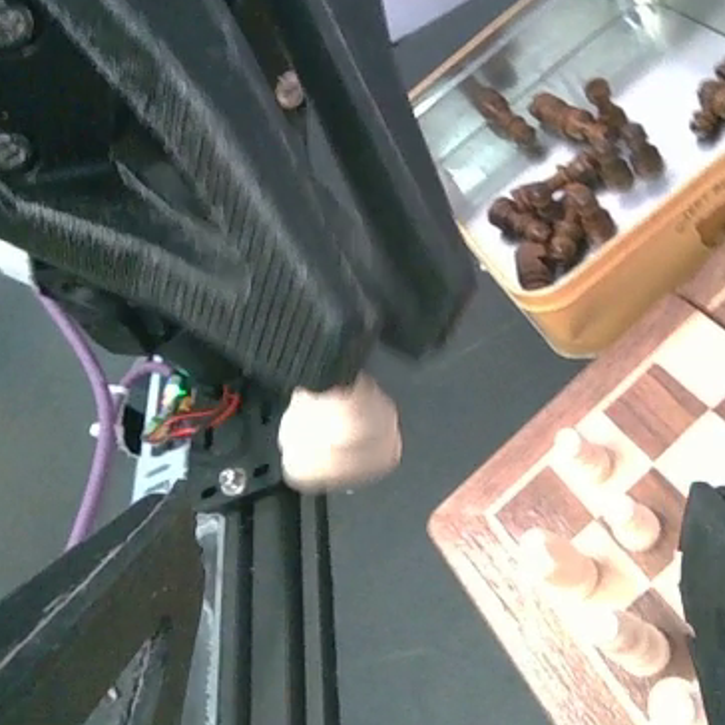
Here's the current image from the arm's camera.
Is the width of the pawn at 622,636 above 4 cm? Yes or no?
No

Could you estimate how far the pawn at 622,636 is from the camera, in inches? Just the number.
9.8

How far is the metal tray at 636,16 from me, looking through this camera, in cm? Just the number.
47.2

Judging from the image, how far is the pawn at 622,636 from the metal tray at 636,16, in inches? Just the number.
14.0

